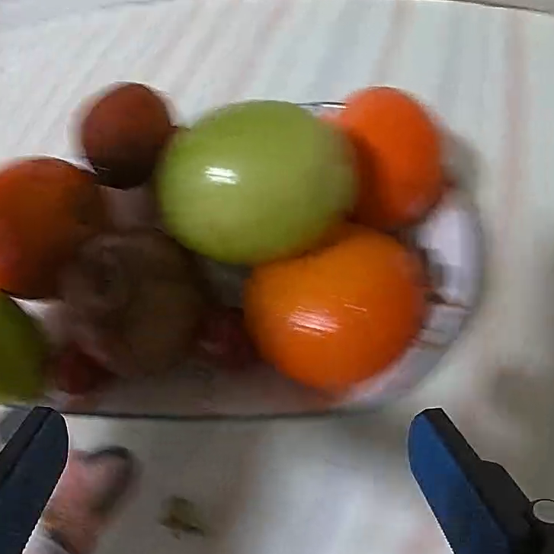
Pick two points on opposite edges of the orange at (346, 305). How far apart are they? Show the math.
True size ~ 6.1 cm
Edge pixels: (257, 349), (423, 268)
Size in the image = sqrt((423 - 257)**2 + (349 - 268)**2) = 185 px
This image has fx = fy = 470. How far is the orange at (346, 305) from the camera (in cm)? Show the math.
Depth = focal length * true size / size in the image = 470 * 6.1 / 185 = 15.5 cm
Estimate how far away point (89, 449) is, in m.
0.213
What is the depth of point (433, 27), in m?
0.253
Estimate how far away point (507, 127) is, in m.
0.209
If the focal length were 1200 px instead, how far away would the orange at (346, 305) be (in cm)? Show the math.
Depth = focal length * true size / size in the image = 1200 * 6.1 / 185 = 39.6 cm
